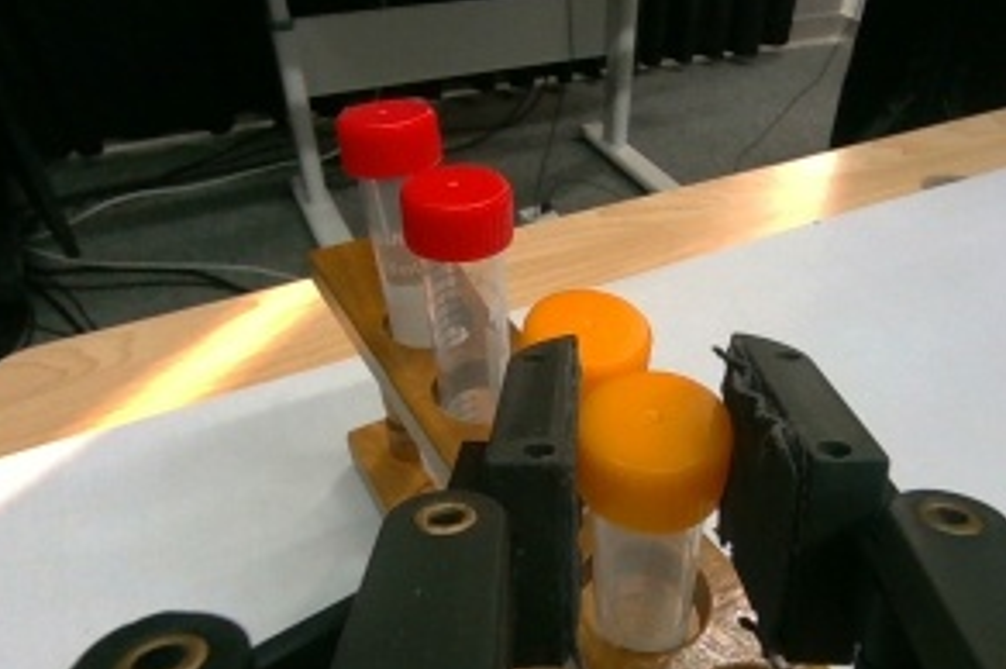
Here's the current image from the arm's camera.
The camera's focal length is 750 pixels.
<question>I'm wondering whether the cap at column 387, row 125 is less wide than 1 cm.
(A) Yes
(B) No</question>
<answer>B</answer>
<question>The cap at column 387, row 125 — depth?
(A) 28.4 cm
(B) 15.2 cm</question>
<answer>B</answer>
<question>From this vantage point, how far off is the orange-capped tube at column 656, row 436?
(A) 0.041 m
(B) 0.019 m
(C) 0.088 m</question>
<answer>C</answer>
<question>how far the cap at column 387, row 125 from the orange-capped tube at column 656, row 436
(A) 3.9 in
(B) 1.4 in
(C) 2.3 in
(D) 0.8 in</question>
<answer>A</answer>
